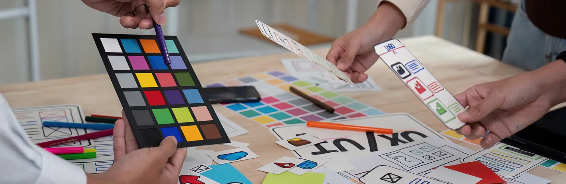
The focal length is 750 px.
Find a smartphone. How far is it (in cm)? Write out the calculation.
Pixel: (232, 94)
Endpoints: (206, 94), (261, 97)
Apparent size = sqrt((261 - 206)**2 + (97 - 94)**2) = 55 px
Actual size ~ 10.2 cm
Depth = focal length * actual size / apparent size = 750 * 10.2 / 55 = 139.1 cm
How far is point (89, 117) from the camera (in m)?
1.259
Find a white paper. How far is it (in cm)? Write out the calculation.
Pixel: (421, 82)
Endpoints: (383, 42), (462, 126)
Apparent size = sqrt((462 - 383)**2 + (126 - 42)**2) = 115 px
Actual size ~ 16.4 cm
Depth = focal length * actual size / apparent size = 750 * 16.4 / 115 = 107.0 cm
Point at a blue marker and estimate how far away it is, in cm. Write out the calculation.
Pixel: (79, 125)
Endpoints: (43, 123), (113, 127)
Apparent size = sqrt((113 - 43)**2 + (127 - 123)**2) = 70 px
Actual size ~ 11.5 cm
Depth = focal length * actual size / apparent size = 750 * 11.5 / 70 = 123.2 cm
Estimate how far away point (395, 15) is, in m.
1.429
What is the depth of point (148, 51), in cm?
117.5
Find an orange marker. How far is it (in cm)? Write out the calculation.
Pixel: (348, 127)
Endpoints: (307, 123), (391, 132)
Apparent size = sqrt((391 - 307)**2 + (132 - 123)**2) = 84 px
Actual size ~ 14.3 cm
Depth = focal length * actual size / apparent size = 750 * 14.3 / 84 = 127.7 cm
